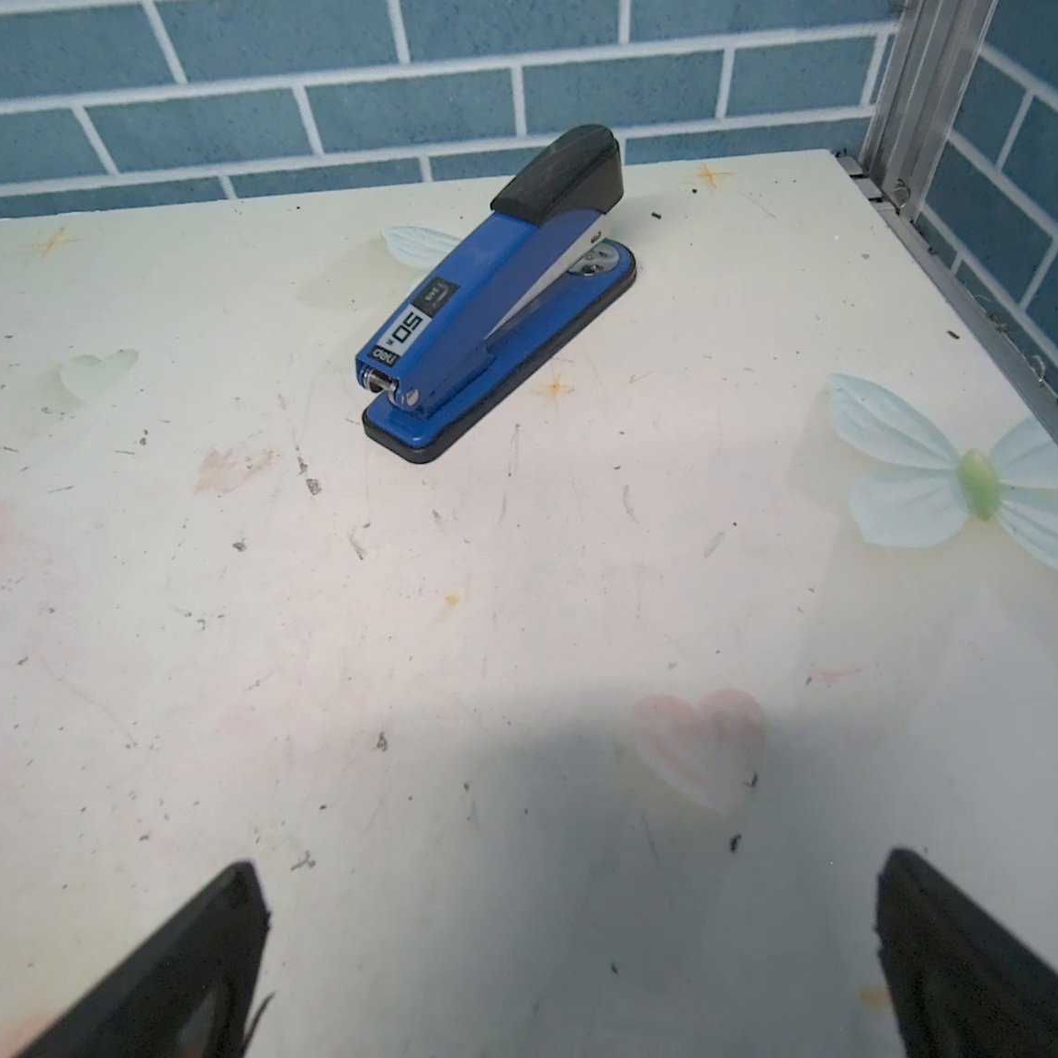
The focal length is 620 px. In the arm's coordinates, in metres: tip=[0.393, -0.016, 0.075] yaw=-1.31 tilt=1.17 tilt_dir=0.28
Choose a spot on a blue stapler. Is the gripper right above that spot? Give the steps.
Blue stapler: pixel (494, 289)
Where the gripper would land: (571, 955)
Gap right in the image: about -0.025 m
Gap up in the image: about 0.196 m
Image right, in the arm's axes = (cos(yaw), sin(yaw)) = (cos(-1.31), sin(-1.31)) = (0.258, -0.966)
Image up, in the arm's axes = (-sin(yaw), cos(yaw)) = (0.966, 0.258)
Move = gap right * image right + gap up * image up = -0.025 * (0.258, -0.966) + 0.196 * (0.966, 0.258) = (0.183, 0.075) m
Goal = tip + move = (0.393, -0.016) + (0.183, 0.075) = (0.576, 0.059) m
Length of the move = sqrt(0.183^2 + 0.075^2) = 0.198 m
Lined up (within 0.02 m)? 0.198 >= 0.02, so no
